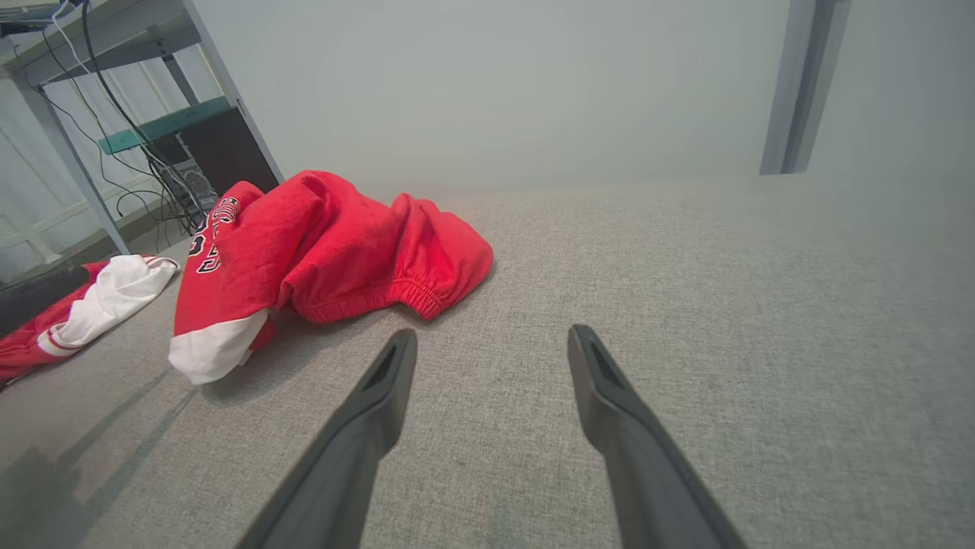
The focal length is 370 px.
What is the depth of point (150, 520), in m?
0.185
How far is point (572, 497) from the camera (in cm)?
14.9
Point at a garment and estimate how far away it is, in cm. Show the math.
Location: (319, 251)
Edges: (178, 295), (457, 216)
Size in pixels = √((457 − 178)² + (295 − 216)²) = 290 px
True size ≈ 18.2 cm
Distance = focal length × true size ÷ size in pixels = 370 × 18.2 ÷ 290 = 23.2 cm
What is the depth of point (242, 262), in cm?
21.5
